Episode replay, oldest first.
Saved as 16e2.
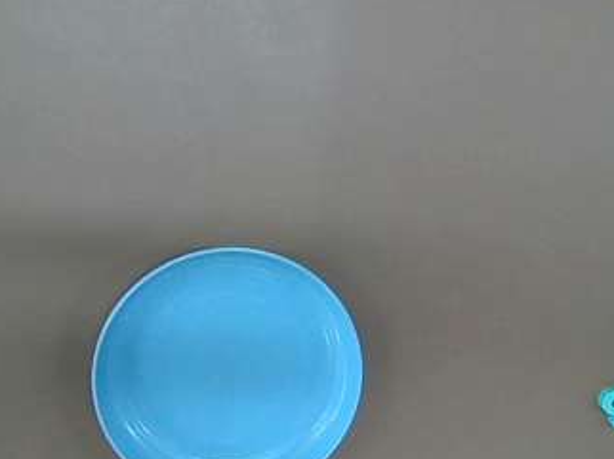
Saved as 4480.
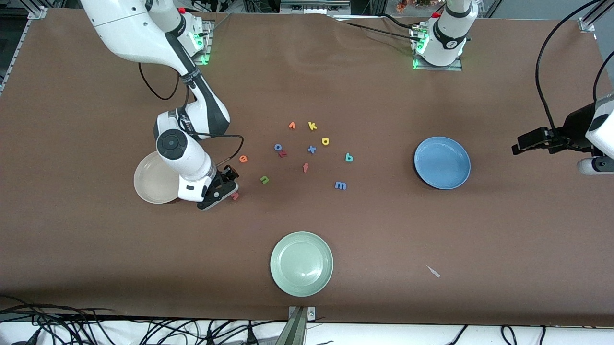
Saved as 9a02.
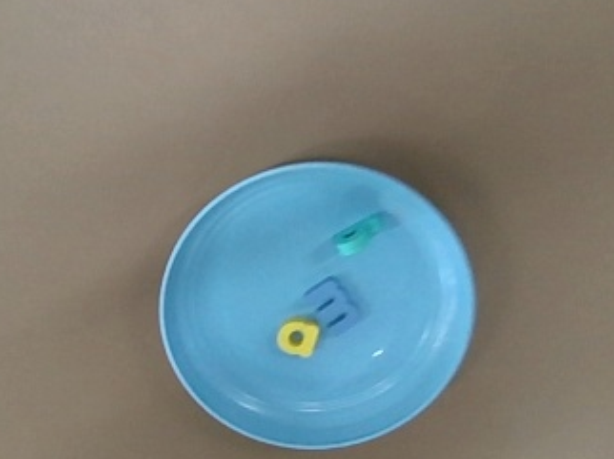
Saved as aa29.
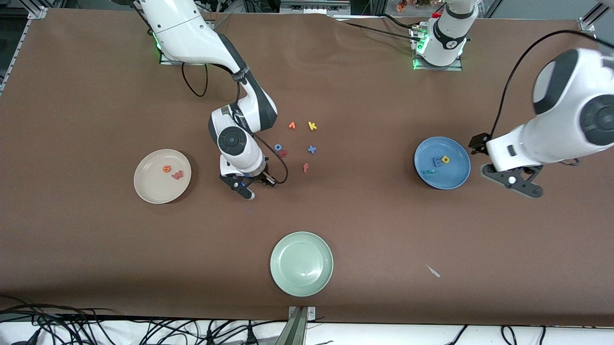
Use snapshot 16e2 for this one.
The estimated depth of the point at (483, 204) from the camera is 576 mm.
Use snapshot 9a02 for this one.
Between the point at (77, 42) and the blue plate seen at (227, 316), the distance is 194 mm.
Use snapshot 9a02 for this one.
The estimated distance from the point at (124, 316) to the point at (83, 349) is 38 mm.
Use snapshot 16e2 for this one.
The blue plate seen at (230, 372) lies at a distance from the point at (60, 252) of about 154 mm.
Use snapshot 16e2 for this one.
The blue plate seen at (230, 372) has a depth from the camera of 556 mm.
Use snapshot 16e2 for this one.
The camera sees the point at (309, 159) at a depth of 545 mm.
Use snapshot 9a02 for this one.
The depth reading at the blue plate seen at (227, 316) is 481 mm.
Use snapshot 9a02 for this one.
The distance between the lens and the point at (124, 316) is 483 mm.
